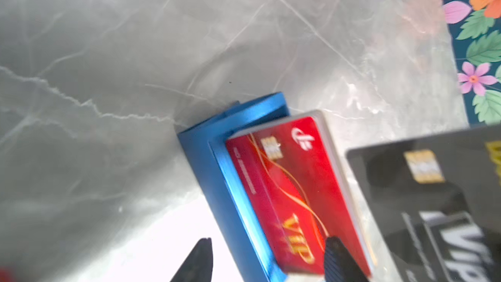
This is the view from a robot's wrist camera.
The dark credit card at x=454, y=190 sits 84 millimetres from the camera.
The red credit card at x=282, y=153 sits 122 millimetres from the camera.
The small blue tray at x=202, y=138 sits 128 millimetres from the camera.
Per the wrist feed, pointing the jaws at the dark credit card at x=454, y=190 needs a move up.
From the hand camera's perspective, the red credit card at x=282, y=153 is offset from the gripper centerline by 14 millimetres up.
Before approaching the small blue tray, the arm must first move 34 millimetres to the left and 16 millimetres up.
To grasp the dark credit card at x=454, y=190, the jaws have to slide right.
